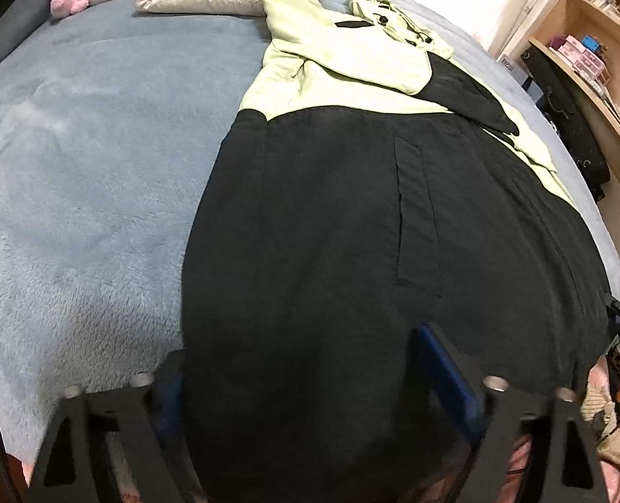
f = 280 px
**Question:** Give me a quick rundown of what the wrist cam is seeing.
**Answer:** A two-tone garment, black on the lower part and pale yellow-green higher up, is laid out on a fuzzy blue-grey surface. Dark gripper parts poke in along the bottom edge, and there's an open wooden shelf with small items at the upper right.

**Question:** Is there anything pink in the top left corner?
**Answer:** Yes, a small pink item is visible there.

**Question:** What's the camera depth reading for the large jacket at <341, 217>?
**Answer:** 13.6 cm.

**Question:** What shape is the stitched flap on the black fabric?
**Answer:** Long, narrow rectangle

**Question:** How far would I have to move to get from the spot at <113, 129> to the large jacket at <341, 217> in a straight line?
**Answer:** 14.9 cm.

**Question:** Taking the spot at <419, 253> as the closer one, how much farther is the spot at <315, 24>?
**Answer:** 12.7 cm.

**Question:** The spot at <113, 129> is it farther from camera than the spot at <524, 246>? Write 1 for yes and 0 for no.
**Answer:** 0

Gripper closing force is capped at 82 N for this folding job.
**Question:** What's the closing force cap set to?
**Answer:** 82 N

